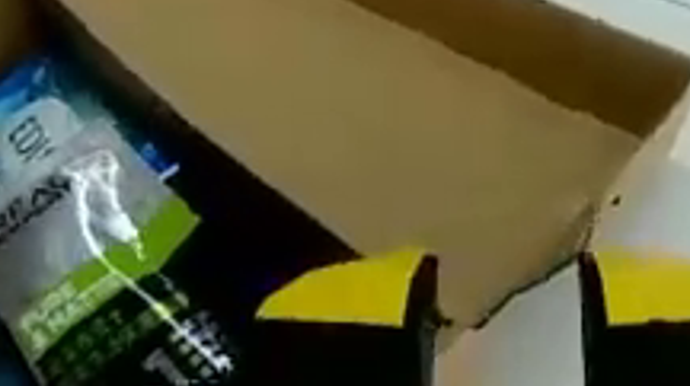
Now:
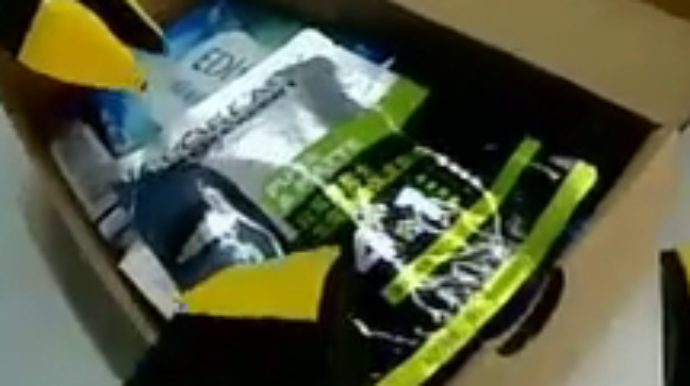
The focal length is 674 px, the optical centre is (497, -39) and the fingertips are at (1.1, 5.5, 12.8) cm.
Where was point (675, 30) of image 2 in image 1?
[548, 122]
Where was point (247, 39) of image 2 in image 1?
[62, 111]
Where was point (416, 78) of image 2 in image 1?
[190, 199]
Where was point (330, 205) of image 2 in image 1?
[88, 348]
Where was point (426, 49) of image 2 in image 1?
[208, 160]
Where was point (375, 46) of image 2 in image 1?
[161, 148]
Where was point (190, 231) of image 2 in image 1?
out of view
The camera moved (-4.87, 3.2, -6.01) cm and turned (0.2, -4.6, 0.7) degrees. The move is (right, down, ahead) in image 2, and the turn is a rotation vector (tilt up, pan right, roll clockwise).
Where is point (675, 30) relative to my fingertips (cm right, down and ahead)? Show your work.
Same point in image 1: (548, 122)
Lens distortion: small
Corrected for the turn = (548, 122) rotated by (-0.2, 4.6, -0.7) degrees = (605, 125)
Parallax in y = 125 − 30 = 95 px
Pixels from centre = 125 − (-39) = 164 px
Depth = (focal length × move down − pixels from centre × move ahead) / parallax = (674 × 3.2 − 164 × (-6.01)) / 95 = (2156.8 − (-985.64)) / 95 = 3142.44 / 95 = 33.1 cm
Right of the camera ≈ 9.0 cm
Down from the camera ≈ 3.5 cm
From the fingertips = (right, down, depth) − fingertips = (9.0, 3.5, 33.1) − (1.1, 5.5, 12.8) = (7.9, -2.0, 20.3) cm
Would the fingertips close on that exact spot? no
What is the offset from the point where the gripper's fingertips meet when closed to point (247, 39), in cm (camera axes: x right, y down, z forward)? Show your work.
Same point in image 1: (62, 111)
Lens distortion: too large to triangulate
Depth by eye ≈ 34.0 cm
Right of the camera ≈ -13.3 cm
Down from the camera ≈ 4.2 cm
From the fingertips = (right, down, depth) − fingertips = (-13.3, 4.2, 34.0) − (1.1, 5.5, 12.8) = (-14.4, -1.3, 21.2) cm
Would the fingertips close on that exact spot? no
